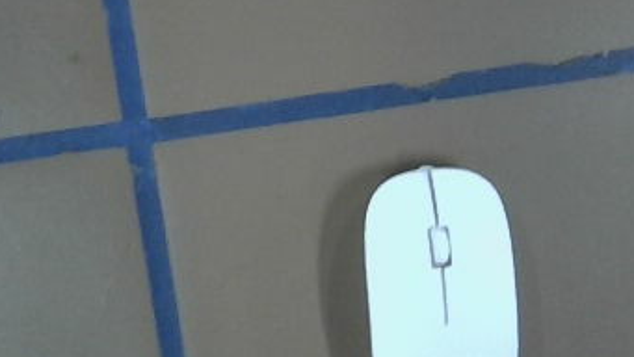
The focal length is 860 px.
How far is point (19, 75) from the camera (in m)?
0.329
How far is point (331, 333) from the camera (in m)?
0.356
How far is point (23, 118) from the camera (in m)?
0.333
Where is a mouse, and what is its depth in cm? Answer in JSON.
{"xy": [441, 298], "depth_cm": 32.9}
